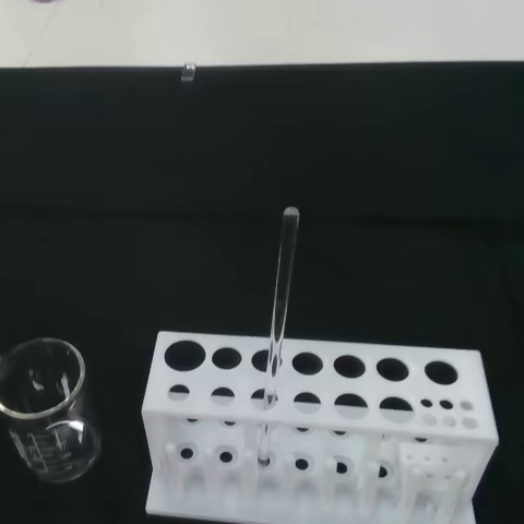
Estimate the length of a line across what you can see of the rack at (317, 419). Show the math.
Physical size ≈ 22.6 cm
Opposite edges: (144, 423), (497, 442)
Apparent size = sqrt((497 - 144)^2 + (442 - 423)^2) = 354 px
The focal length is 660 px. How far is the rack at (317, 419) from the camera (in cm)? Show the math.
Depth = focal length * physical size / apparent size = 660 * 22.6 / 354 = 42.1 cm
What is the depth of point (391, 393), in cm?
44.5
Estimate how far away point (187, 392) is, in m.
0.47
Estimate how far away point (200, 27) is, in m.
2.59
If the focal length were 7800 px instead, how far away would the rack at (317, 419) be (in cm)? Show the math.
Depth = focal length * physical size / apparent size = 7800 * 22.6 / 354 = 498.0 cm
